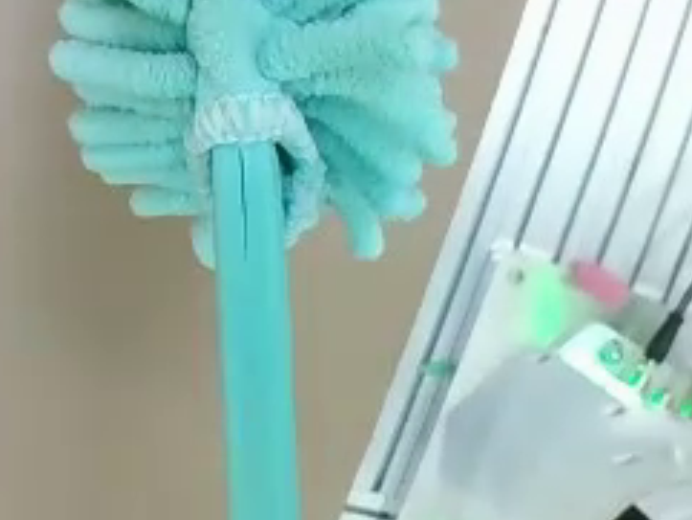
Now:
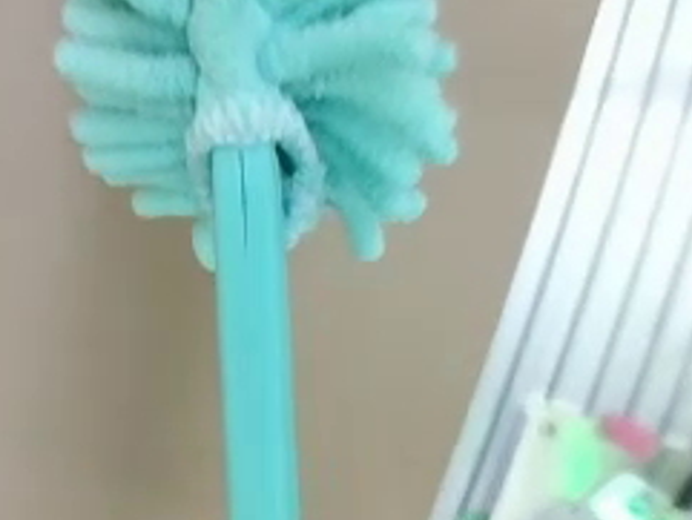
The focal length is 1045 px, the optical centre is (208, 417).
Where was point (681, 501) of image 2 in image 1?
[653, 351]
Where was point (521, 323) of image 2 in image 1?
[488, 167]
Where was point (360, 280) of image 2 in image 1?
hidden
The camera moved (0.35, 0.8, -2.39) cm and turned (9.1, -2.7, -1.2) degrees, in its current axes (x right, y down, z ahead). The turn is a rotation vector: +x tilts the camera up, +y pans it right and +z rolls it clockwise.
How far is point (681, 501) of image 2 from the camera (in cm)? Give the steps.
In image 1: (653, 351)
Lens distortion: too large to triangulate
Depth ≈ 62.1 cm
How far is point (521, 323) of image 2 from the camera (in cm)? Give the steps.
In image 1: (488, 167)
Lens distortion: too large to triangulate
Depth ≈ 62.9 cm
